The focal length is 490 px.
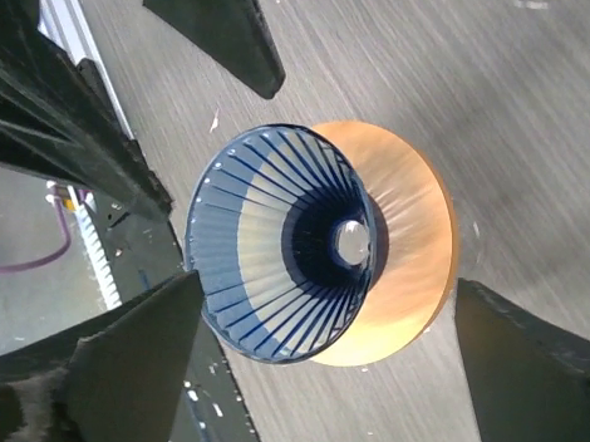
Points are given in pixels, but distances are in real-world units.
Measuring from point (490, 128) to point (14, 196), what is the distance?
617 millimetres

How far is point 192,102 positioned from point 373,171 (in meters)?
0.32

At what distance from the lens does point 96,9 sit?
23.70 inches

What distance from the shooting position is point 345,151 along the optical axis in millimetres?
238

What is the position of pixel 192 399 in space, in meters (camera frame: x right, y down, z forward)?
(-0.100, 0.176, 0.488)

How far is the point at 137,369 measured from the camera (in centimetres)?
10.7

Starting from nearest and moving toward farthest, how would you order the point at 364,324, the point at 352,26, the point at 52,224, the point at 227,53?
the point at 227,53, the point at 364,324, the point at 352,26, the point at 52,224

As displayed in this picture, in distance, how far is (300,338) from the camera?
20.5 cm

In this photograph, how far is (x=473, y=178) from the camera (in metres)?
0.34

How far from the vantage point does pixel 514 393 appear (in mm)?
98

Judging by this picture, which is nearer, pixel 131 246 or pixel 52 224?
pixel 131 246

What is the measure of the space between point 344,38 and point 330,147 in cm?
25.9

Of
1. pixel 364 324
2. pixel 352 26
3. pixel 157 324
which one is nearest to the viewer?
pixel 157 324

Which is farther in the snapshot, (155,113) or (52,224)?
(52,224)

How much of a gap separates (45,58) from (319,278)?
6.25 inches

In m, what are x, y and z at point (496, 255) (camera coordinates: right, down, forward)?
(0.140, 0.024, 0.331)

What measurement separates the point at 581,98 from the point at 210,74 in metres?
0.33

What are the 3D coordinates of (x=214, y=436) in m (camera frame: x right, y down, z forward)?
(-0.077, 0.206, 0.471)

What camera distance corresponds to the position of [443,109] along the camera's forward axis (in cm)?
35.7

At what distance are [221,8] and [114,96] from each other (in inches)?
16.82

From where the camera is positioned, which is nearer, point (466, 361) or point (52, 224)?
point (466, 361)

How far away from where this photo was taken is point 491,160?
0.34 meters

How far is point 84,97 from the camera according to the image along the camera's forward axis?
0.14 metres
